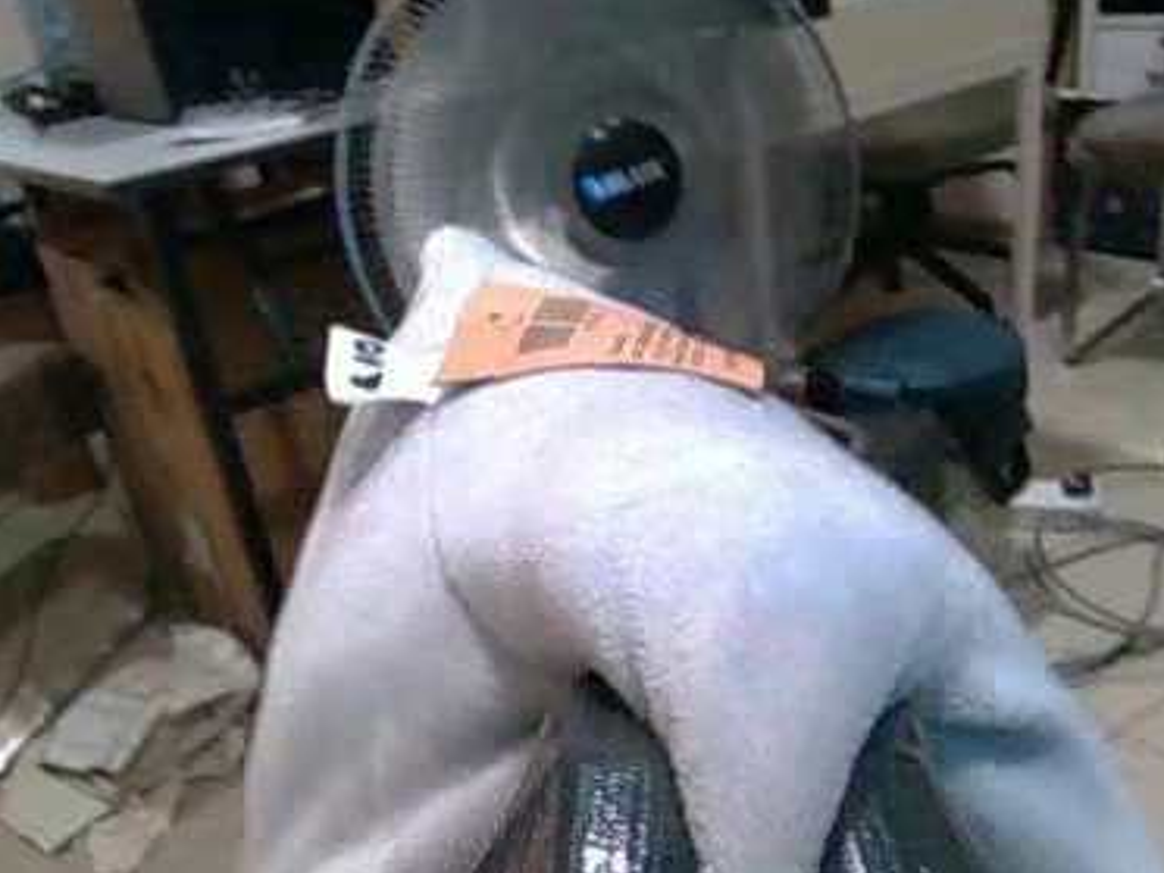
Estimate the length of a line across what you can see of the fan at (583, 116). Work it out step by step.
Actual size ≈ 41.0 cm
Edge pixels: (344, 99), (852, 137)
Size in pixels = √((852 - 344)² + (137 - 99)²) = 509 px
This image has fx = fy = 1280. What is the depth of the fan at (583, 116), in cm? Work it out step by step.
Distance from the camera = focal length · actual size / size in pixels = 1280 · 41.0 / 509 = 103.1 cm
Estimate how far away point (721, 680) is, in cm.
7.4
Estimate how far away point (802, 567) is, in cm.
8.0
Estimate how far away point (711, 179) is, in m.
1.018
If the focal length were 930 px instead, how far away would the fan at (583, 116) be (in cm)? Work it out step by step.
Distance from the camera = focal length · actual size / size in pixels = 930 · 41.0 / 509 = 74.9 cm
